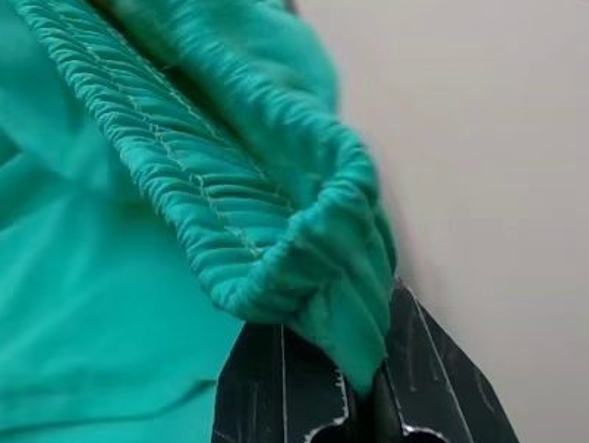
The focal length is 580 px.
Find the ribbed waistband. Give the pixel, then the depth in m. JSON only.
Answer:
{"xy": [194, 170], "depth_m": 0.078}

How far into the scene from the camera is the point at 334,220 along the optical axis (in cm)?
6.3

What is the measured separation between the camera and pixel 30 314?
177 mm

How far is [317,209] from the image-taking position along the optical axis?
0.206ft

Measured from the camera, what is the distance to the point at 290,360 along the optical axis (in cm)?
6.5

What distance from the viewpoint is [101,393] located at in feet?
0.530

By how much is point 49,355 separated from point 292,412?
0.433 feet

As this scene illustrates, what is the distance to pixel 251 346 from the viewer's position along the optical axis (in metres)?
0.066

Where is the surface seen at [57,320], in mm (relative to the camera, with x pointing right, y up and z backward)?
(-72, -30, -173)

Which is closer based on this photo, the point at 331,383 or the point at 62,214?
the point at 331,383

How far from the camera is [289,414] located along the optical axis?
60 mm

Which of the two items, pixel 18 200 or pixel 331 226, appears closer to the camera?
pixel 331 226

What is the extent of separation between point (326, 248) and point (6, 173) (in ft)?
0.554

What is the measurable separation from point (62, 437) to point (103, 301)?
40 millimetres

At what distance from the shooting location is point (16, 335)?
174 millimetres

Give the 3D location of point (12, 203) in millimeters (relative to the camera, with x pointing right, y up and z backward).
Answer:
(-96, 6, -196)

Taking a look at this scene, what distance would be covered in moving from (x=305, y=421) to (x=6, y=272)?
6.23 inches
